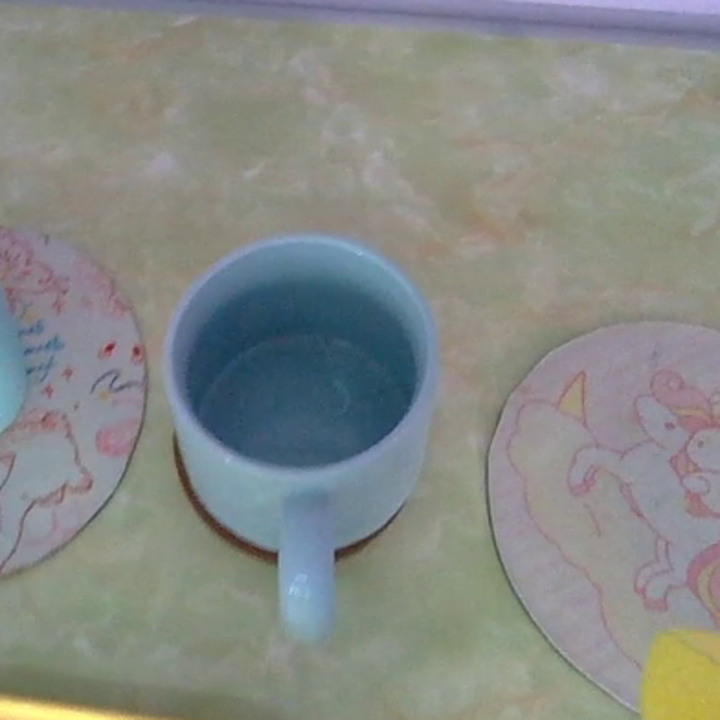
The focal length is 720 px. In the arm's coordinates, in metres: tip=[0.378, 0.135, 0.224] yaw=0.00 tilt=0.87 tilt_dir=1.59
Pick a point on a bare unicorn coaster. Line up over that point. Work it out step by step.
Bare unicorn coaster: at (680, 483)
Where the gripper would land: (301, 705)
Gap right in the picture ≈ 0.169 m
Gap up in the picture ≈ 0.085 m
Picture right, in the arm's axes = (cos(yaw), sin(yaw)) = (cos(0.00), sin(0.00)) = (1.000, 0.000)
Picture up, in the arm's axes = (-sin(yaw), cos(yaw)) = (0.000, 1.000)
Move = gap right * picture right + gap up * picture up = 0.169 * (1.000, 0.000) + 0.085 * (0.000, 1.000) = (0.169, 0.085) m
New position = tip + move = (0.378, 0.135) + (0.169, 0.085) = (0.547, 0.220) m
Distance to move = sqrt(0.169^2 + 0.085^2) = 0.189 m
Lined up before moving (within 0.02 m)? 0.189 >= 0.02, so no
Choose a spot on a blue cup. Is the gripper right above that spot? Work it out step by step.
Blue cup: at (303, 370)
Where the gripper would land: (301, 705)
Gap right in the picture ≈ 0.006 m
Gap up in the picture ≈ 0.137 m
Picture right, in the arm's axes = (cos(yaw), sin(yaw)) = (cos(0.00), sin(0.00)) = (1.000, 0.000)
Picture up, in the arm's axes = (-sin(yaw), cos(yaw)) = (0.000, 1.000)
Move = gap right * picture right + gap up * picture up = 0.006 * (1.000, 0.000) + 0.137 * (0.000, 1.000) = (0.006, 0.137) m
New position = tip + move = (0.378, 0.135) + (0.006, 0.137) = (0.384, 0.272) m
Distance to move = sqrt(0.006^2 + 0.137^2) = 0.137 m
Lined up (within 0.02 m)? 0.137 >= 0.02, so no
